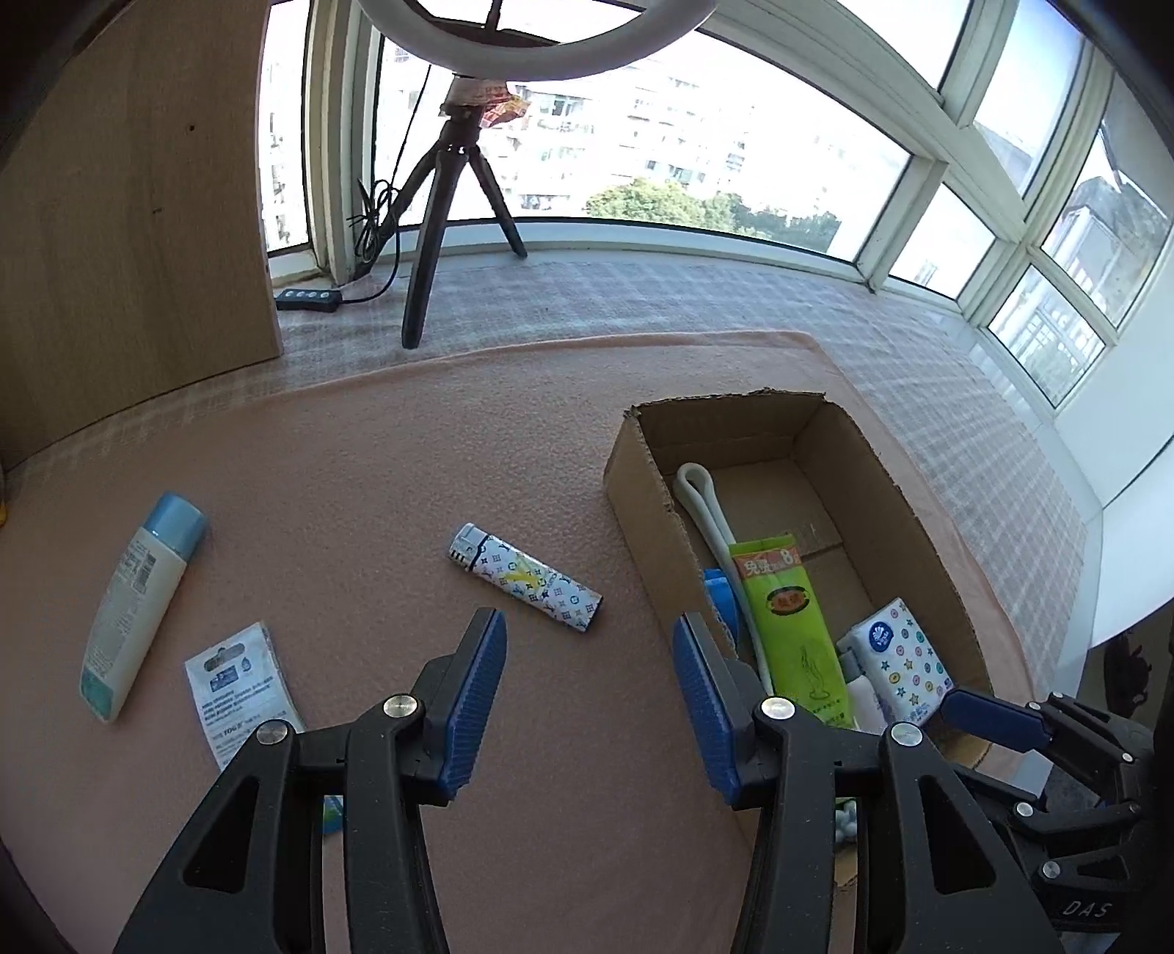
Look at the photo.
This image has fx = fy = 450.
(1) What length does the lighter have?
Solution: 0.082 metres.
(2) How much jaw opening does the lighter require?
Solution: 0.023 metres.
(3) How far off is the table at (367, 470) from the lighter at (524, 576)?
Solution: 0.119 metres.
